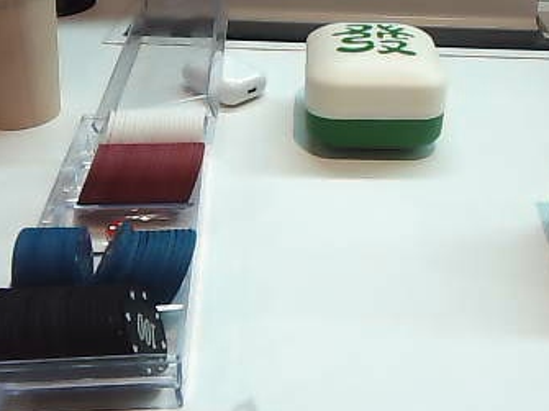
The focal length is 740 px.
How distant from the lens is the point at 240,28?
65.6 centimetres

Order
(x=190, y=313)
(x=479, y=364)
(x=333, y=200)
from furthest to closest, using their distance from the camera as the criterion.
(x=333, y=200)
(x=190, y=313)
(x=479, y=364)

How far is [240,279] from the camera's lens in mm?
365

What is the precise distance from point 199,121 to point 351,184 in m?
0.10

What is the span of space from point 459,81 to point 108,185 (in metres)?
0.30

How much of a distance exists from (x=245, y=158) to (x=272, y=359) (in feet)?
0.56

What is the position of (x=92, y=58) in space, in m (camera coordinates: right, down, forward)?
(-0.144, -0.117, 0.595)

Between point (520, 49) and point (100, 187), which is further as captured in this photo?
point (520, 49)

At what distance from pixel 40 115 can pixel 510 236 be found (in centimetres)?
30.9

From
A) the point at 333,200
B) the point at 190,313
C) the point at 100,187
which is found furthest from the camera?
the point at 333,200

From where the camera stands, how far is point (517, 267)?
0.37 m

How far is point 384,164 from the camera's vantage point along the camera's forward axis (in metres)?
0.45

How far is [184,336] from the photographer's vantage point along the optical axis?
12.98 inches

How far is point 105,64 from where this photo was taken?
585 mm

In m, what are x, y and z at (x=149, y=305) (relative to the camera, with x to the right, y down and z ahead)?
(-0.051, 0.041, 0.312)

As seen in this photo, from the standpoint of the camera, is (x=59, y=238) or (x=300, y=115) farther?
(x=300, y=115)

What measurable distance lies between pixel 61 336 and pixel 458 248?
0.20 meters

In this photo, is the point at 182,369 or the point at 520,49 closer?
the point at 182,369

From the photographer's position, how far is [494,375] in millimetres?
311

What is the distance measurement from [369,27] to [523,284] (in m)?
0.21

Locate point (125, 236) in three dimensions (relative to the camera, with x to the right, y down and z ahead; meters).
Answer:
(-0.063, 0.013, 0.322)

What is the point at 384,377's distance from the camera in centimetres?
31.1

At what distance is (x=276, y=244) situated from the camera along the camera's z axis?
388mm
